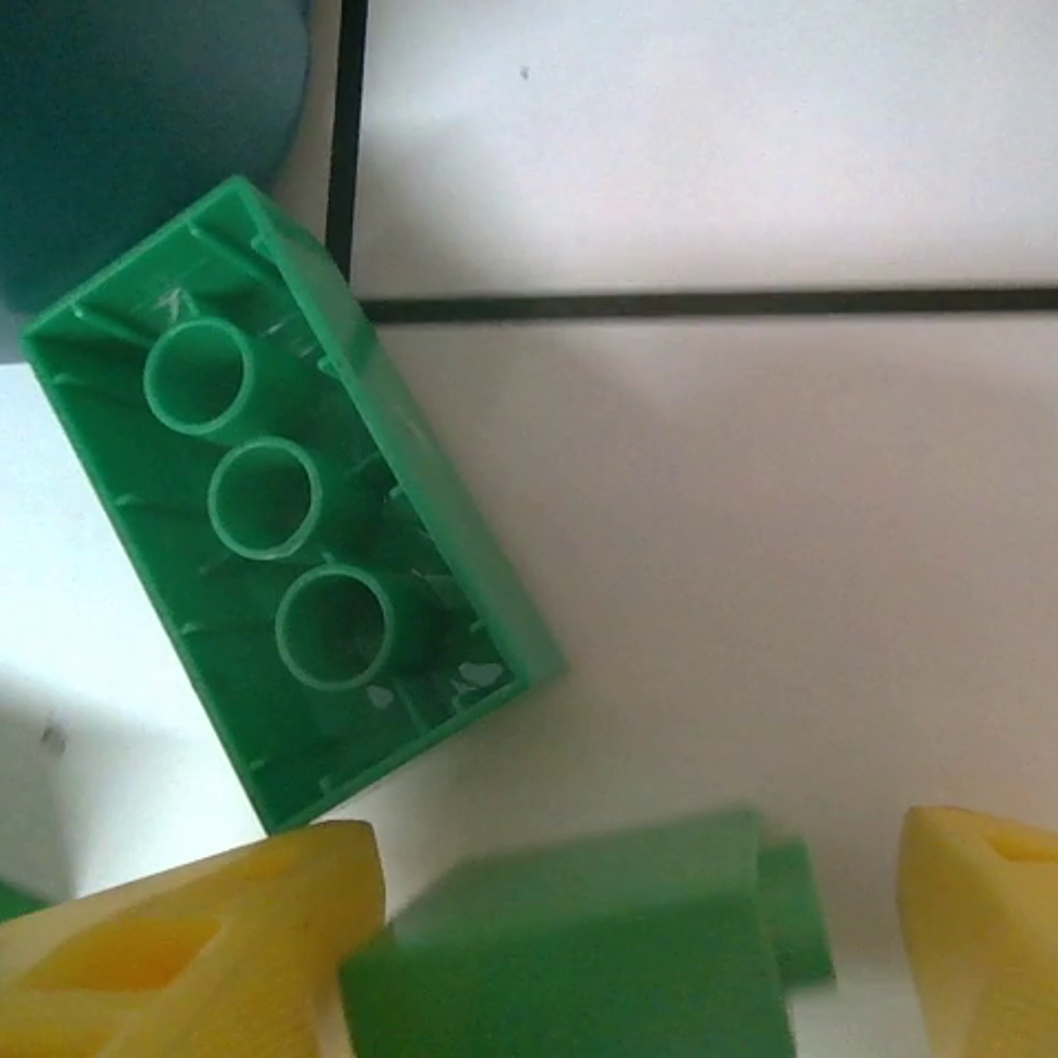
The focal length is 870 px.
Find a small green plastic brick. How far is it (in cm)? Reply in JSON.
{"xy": [576, 962], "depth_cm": 7.4}
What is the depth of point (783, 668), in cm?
10.4
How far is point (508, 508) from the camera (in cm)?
11.1
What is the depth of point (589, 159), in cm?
11.3
